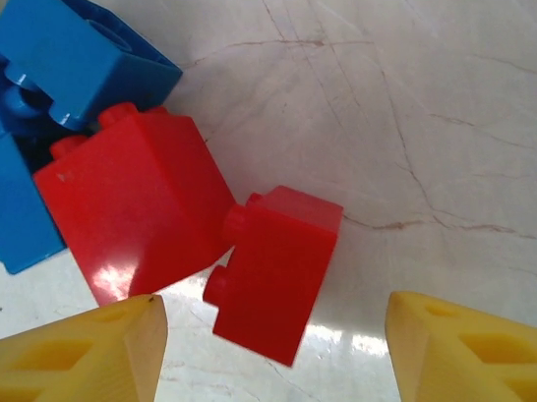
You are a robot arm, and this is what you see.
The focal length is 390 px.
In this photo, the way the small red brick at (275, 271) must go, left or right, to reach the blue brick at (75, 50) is left.
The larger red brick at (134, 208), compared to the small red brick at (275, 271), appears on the left side in the image.
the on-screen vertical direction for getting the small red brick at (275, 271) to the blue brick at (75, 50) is up
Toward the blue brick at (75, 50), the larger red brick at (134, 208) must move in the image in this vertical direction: up.
